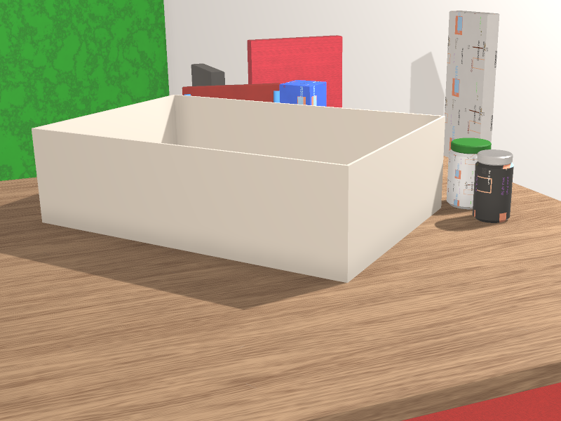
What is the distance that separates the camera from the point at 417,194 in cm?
130.3

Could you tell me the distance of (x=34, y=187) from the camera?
160.9cm

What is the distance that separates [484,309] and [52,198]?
0.763 metres

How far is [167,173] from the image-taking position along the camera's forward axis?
3.968 feet

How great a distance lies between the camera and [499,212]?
4.348 ft

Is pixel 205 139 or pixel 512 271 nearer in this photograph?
pixel 512 271

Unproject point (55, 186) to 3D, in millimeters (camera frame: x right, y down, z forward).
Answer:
(-388, -42, 1343)

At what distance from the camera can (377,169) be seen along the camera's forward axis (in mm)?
1136

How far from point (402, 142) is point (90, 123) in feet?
1.964

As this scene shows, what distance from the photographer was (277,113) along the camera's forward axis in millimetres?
1543

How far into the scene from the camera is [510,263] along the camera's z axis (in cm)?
115.6

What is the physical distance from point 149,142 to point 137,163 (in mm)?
46

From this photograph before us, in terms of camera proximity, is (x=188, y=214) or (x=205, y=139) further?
(x=205, y=139)

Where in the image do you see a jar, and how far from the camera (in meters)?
(493, 186), 1.312 meters

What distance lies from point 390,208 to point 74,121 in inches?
23.87

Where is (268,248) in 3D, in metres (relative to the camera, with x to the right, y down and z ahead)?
(-0.017, 0.055, 1.149)

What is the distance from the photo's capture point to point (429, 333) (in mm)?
942
